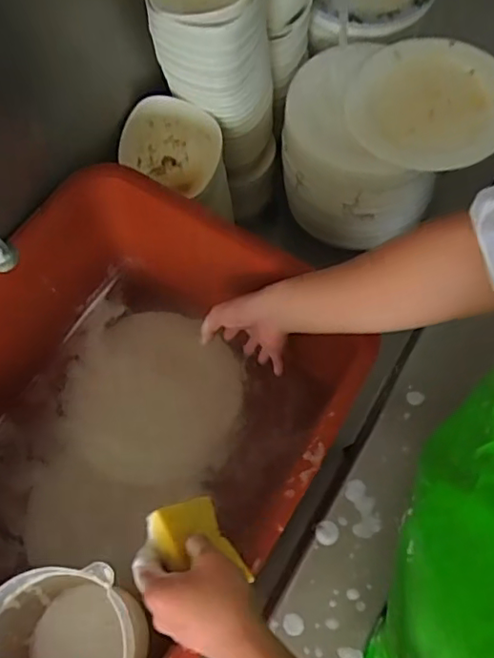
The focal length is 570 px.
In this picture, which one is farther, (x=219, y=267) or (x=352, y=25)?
(x=352, y=25)

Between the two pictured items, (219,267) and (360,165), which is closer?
(219,267)

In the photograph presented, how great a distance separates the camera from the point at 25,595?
0.521 m

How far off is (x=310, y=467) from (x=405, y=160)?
472 mm

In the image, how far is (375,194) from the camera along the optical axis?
32.66 inches

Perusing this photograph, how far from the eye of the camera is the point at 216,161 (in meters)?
0.818

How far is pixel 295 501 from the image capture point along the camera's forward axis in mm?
536

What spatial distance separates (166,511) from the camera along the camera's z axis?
0.488 meters

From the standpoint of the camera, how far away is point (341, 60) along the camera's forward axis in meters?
0.862

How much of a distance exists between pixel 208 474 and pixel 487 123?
2.024 ft

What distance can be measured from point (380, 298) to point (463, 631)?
0.308 m

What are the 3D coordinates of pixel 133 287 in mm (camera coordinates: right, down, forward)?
(-166, -57, 836)

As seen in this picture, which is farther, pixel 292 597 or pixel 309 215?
pixel 309 215

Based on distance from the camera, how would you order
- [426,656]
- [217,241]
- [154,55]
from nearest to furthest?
[426,656], [217,241], [154,55]

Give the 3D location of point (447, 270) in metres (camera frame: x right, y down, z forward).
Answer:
(0.166, -0.047, 0.477)

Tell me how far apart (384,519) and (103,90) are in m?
0.661

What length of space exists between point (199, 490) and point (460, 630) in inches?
19.27

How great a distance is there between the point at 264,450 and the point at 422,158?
0.452 meters

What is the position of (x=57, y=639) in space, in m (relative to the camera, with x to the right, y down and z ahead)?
(-0.197, 0.322, 0.556)

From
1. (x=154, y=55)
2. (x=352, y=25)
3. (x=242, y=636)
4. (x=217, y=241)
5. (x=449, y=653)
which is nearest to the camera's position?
(x=449, y=653)

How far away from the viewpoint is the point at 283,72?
90.2 centimetres

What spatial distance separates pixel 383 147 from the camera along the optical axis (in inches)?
32.07

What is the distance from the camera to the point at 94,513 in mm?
720
